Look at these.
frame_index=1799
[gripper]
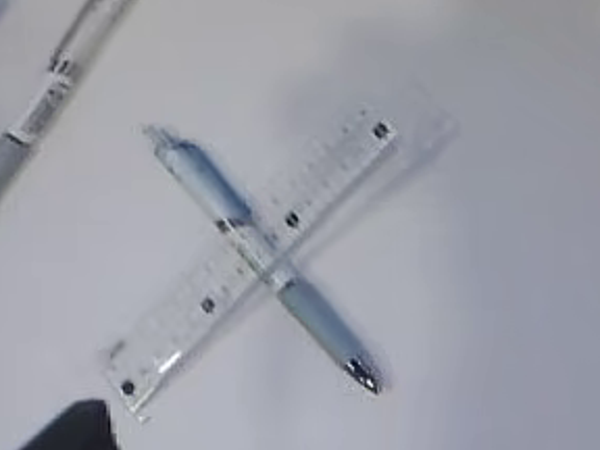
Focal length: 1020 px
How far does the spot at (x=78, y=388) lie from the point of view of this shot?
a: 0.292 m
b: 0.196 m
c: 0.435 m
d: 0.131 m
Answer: c
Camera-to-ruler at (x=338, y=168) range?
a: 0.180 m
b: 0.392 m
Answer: b
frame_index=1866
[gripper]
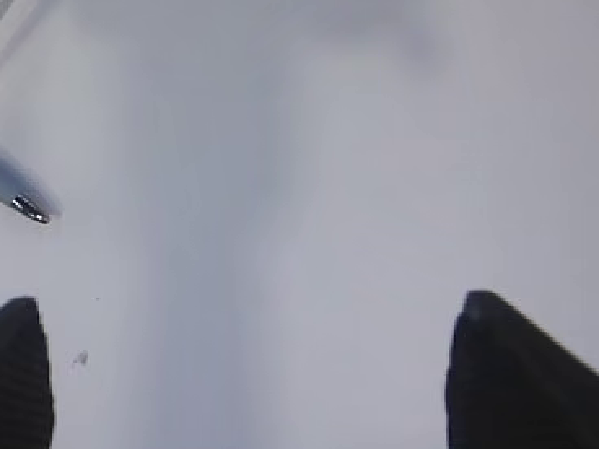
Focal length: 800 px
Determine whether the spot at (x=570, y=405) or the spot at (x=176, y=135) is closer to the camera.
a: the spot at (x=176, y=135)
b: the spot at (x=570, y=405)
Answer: b
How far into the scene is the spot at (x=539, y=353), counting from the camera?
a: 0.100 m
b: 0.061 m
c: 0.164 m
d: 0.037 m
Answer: a
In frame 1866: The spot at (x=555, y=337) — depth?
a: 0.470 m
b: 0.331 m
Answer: b
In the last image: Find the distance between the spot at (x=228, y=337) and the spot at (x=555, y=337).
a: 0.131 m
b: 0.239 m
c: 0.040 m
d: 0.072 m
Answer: a
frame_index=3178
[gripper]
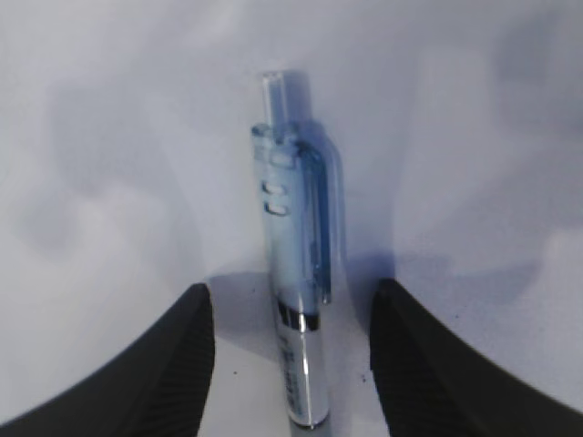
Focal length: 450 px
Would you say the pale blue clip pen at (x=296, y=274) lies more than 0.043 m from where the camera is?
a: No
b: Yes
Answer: b
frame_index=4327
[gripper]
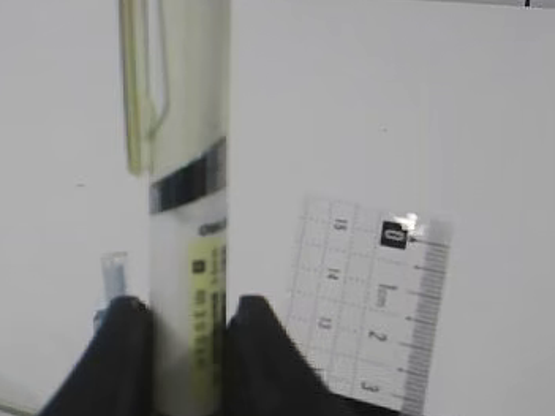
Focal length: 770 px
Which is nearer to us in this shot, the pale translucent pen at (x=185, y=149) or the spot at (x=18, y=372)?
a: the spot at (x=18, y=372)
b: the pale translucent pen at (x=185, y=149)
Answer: b
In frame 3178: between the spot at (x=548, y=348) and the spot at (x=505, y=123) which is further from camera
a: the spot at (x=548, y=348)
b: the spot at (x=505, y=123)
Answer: a
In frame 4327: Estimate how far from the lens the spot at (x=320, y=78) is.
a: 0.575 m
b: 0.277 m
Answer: a
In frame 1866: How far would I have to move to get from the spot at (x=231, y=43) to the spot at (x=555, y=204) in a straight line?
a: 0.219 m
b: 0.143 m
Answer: b
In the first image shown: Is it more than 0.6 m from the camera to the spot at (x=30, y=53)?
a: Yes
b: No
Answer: b
